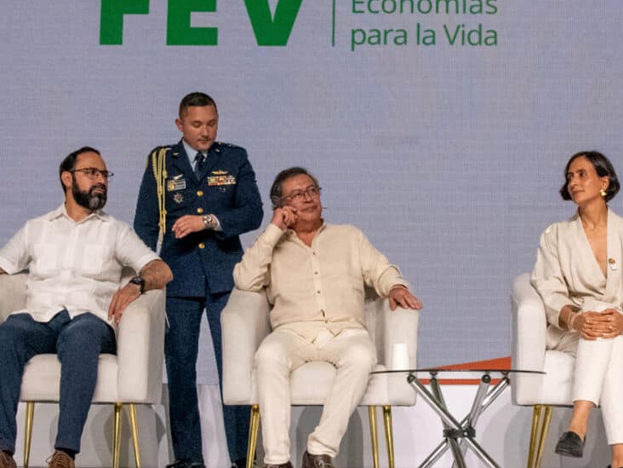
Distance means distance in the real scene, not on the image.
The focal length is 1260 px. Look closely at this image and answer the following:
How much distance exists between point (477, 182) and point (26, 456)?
2.53 metres

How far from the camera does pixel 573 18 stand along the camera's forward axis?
20.0 ft

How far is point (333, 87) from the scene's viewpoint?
613 centimetres

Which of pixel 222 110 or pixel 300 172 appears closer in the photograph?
pixel 300 172

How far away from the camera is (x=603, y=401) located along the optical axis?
4448 millimetres

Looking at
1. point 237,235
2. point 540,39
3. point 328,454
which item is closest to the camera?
point 328,454

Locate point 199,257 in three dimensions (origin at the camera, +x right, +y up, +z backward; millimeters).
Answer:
(-455, -93, -5129)

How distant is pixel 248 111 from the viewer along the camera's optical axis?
20.2 feet

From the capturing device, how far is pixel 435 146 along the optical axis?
6101 mm

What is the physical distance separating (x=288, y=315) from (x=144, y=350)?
1.98ft

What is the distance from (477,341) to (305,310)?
1453 mm

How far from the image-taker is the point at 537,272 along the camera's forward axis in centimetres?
492

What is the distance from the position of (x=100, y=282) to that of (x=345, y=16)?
2007 mm

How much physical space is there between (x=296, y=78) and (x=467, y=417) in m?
2.48

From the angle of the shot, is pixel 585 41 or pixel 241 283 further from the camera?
pixel 585 41

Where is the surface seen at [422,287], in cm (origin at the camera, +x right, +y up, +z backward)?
(53, -26, -606)

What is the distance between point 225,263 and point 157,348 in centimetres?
54

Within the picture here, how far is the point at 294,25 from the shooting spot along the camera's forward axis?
6.17m

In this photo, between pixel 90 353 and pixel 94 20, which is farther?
pixel 94 20

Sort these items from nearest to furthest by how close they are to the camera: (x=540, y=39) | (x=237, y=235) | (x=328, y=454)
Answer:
(x=328, y=454)
(x=237, y=235)
(x=540, y=39)

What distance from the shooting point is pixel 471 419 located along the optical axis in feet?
13.6

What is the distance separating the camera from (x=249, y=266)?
4.84 meters

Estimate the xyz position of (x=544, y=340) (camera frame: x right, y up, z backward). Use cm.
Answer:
(85, -39, -460)
